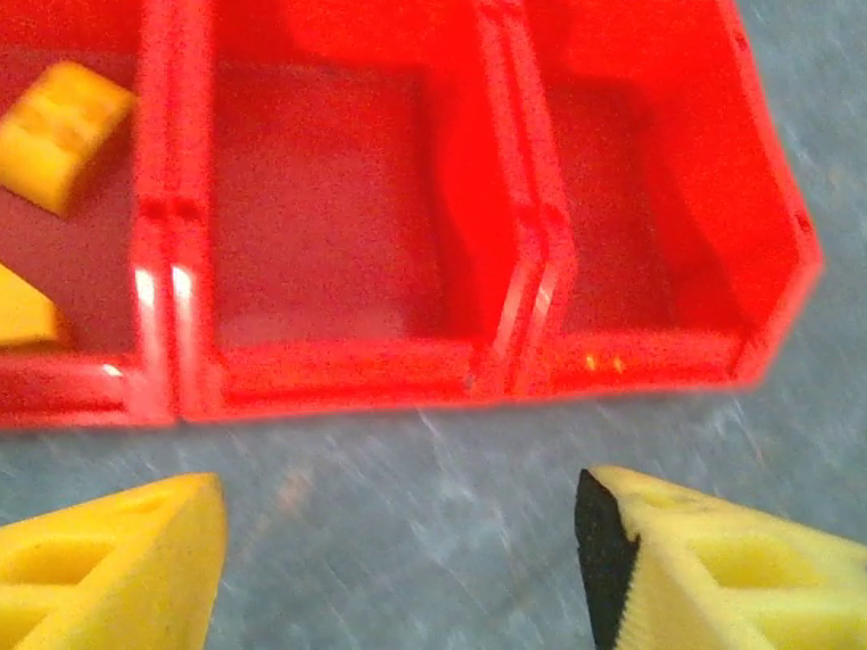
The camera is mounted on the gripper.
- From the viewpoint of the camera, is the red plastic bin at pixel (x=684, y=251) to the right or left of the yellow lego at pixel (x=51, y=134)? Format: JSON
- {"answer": "right"}
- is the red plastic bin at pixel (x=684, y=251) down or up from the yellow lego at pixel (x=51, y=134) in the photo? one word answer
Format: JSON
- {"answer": "down"}
